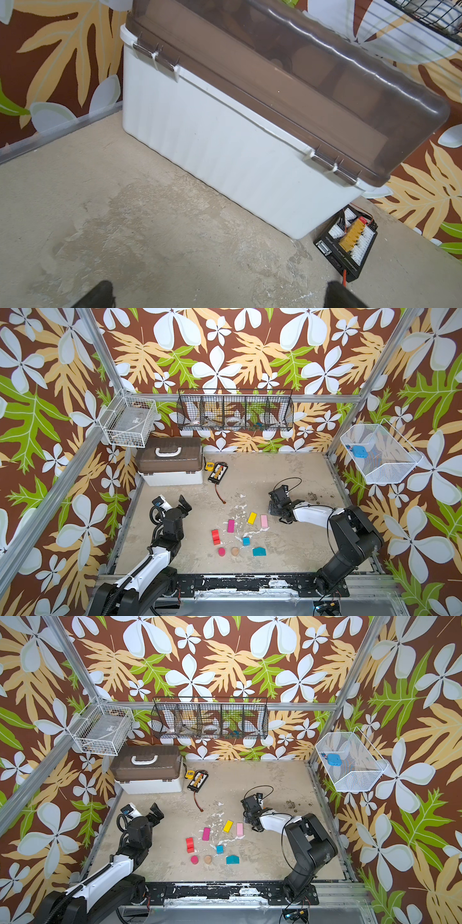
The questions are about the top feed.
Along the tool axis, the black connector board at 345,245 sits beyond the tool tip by 18.4 cm.
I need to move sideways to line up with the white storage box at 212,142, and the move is 0.4 cm to the left.
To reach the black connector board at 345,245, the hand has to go right.
